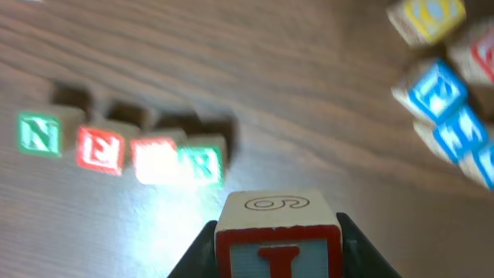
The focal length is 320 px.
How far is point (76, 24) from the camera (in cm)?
23.1
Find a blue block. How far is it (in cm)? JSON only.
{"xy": [439, 93], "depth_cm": 21.0}
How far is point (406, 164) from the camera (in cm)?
25.2
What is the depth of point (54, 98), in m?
0.24
